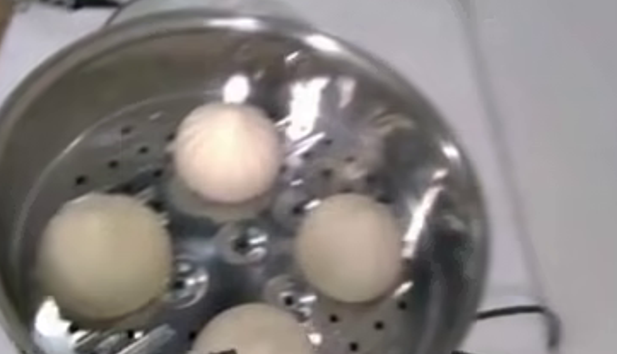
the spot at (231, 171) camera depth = 39.1 cm
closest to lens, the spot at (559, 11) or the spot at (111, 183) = the spot at (111, 183)
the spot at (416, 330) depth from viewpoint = 37.0 cm
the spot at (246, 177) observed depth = 39.6 cm
